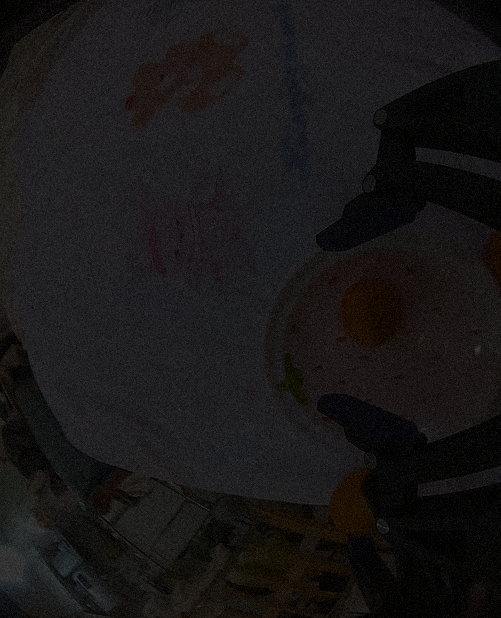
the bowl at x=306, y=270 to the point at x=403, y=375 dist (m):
0.12
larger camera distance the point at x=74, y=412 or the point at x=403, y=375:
point at x=74, y=412
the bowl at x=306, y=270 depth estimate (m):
0.16
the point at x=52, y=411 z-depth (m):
0.41
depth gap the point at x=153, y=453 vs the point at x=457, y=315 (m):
0.17
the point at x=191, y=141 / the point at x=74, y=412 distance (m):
0.46
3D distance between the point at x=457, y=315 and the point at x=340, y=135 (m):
0.15
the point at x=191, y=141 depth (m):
0.17
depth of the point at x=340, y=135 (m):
0.12
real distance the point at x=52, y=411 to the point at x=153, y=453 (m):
0.35
